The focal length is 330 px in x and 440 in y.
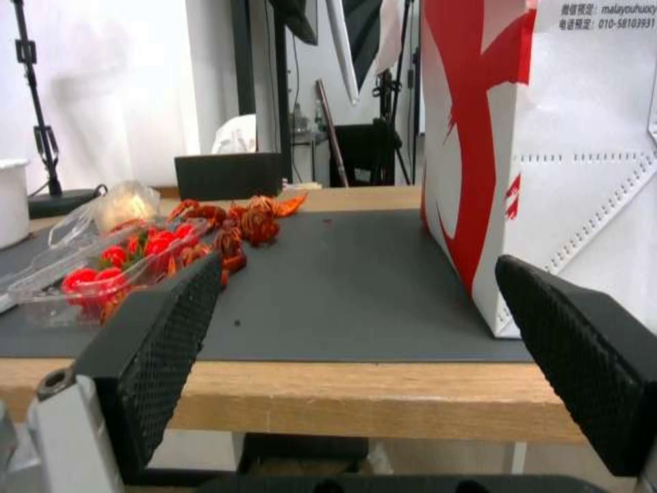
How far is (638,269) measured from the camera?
8.88 inches

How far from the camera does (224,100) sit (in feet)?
3.36

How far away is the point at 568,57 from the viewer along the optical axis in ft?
0.65

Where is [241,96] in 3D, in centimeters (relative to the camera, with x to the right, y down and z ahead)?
(-26.2, -33.9, 99.0)

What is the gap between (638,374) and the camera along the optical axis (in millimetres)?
68

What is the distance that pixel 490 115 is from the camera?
23.1cm

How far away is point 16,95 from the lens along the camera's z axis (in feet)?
2.92

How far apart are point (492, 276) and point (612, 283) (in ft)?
0.26

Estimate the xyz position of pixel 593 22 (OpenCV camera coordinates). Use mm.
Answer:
(156, -100, 195)

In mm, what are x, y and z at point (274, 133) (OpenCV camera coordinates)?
(-221, -347, 1345)

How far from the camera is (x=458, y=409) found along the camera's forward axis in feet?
0.63

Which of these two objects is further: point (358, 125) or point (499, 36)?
point (358, 125)

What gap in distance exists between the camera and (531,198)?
0.706 ft

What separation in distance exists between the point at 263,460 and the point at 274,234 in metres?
0.89

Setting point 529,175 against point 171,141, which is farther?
point 171,141

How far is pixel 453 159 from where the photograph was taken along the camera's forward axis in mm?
299

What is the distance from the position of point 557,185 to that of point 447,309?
107mm

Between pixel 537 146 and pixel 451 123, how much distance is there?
0.310 feet

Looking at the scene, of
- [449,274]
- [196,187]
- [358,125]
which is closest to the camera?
[449,274]

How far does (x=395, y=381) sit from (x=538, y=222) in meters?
0.12

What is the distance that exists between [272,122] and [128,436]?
133.3 centimetres

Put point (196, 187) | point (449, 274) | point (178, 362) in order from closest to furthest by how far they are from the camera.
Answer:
point (178, 362) < point (449, 274) < point (196, 187)
